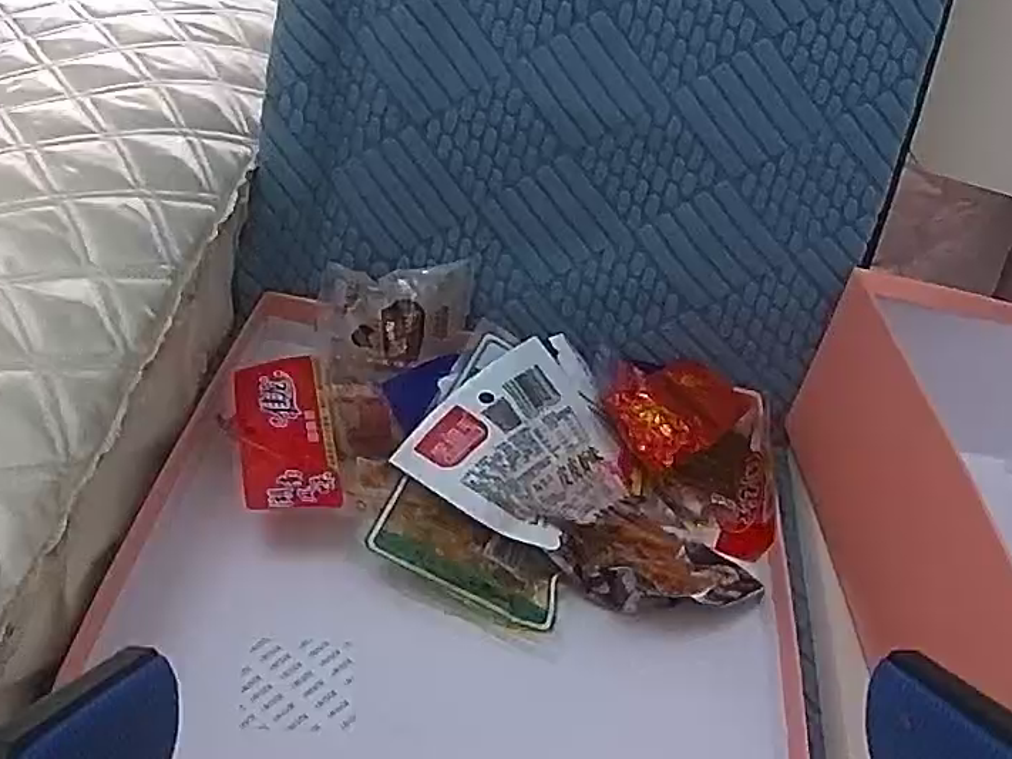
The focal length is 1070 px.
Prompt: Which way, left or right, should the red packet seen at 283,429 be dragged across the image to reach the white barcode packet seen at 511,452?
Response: Right

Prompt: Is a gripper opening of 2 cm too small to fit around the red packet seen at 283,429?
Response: Yes

